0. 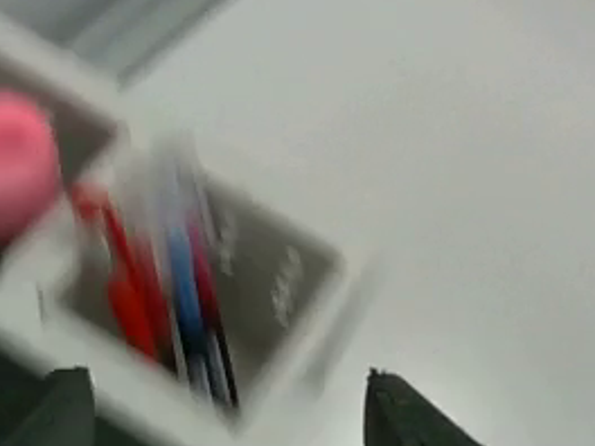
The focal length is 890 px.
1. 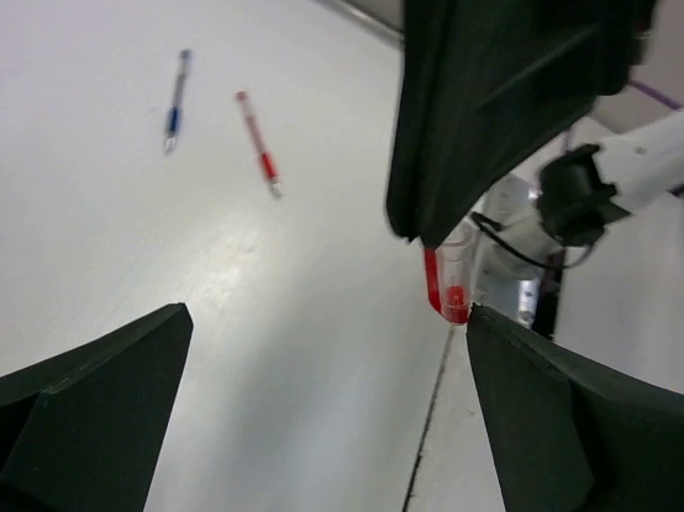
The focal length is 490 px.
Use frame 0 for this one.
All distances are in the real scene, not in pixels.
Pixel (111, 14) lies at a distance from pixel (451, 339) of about 0.288 m.
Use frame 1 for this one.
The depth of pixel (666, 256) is 0.696 m.
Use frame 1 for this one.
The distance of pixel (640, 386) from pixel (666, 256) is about 0.743 m.
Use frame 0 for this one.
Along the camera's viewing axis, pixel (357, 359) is 0.433 m out.
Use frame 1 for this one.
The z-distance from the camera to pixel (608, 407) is 0.070 m.
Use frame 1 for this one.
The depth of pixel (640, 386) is 0.083 m.
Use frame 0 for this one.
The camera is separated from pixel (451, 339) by 0.448 m.
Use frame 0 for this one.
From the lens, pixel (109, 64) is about 0.516 m away.
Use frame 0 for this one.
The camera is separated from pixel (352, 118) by 0.514 m.
